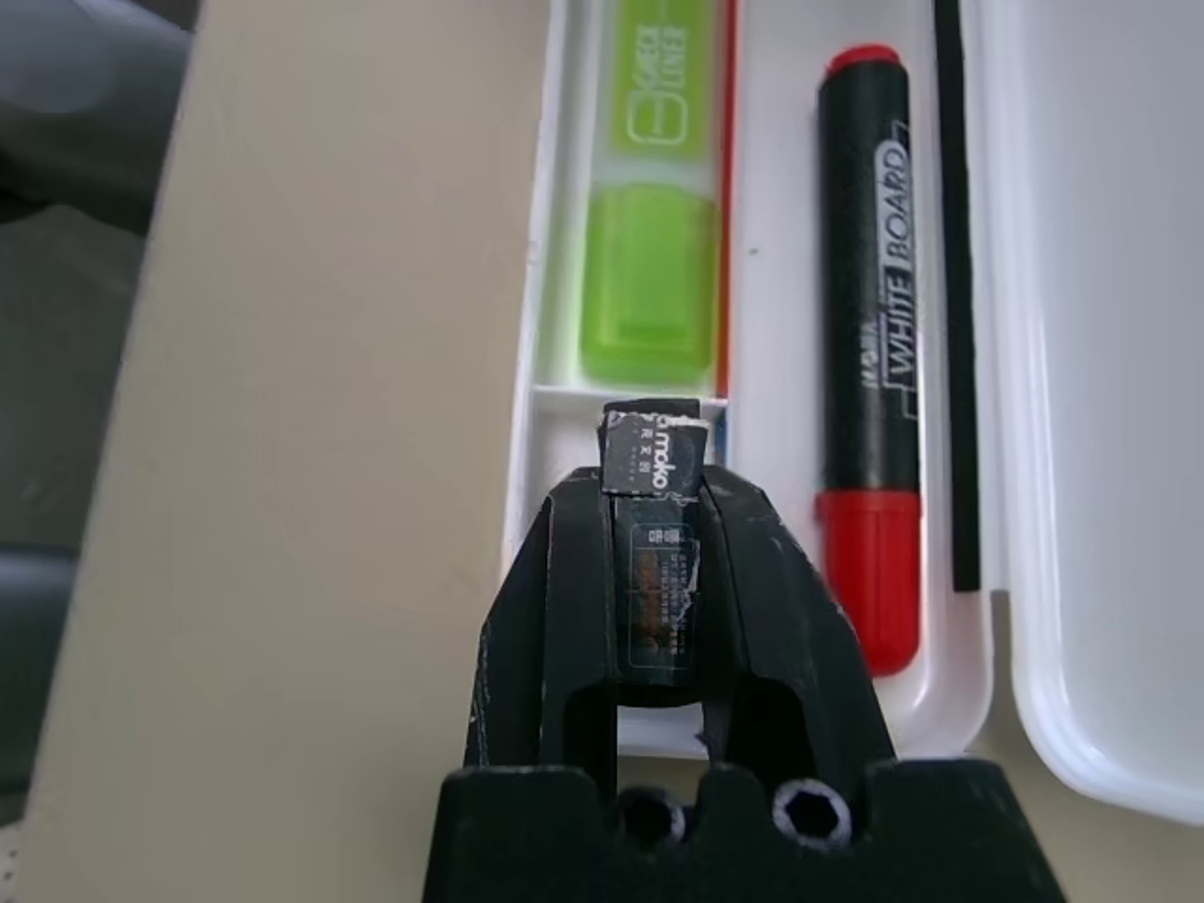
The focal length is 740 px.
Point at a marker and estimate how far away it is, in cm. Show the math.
Pixel: (871, 365)
Opposite edges: (824, 360), (917, 360)
Apparent size = 917 − 824 = 93 px
Real size ≈ 1.7 cm
Depth = focal length × real size ÷ apparent size = 740 × 1.7 ÷ 93 = 13.5 cm
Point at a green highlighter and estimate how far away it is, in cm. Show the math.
Pixel: (649, 301)
Opposite edges: (593, 189), (717, 194)
Apparent size = √((717 − 593)² + (194 − 189)²) = 124 px
Real size ≈ 2.5 cm
Depth = focal length × real size ÷ apparent size = 740 × 2.5 ÷ 124 = 14.9 cm
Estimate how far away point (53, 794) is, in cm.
12.6
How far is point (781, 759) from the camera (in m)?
0.077
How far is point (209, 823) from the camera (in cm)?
12.7
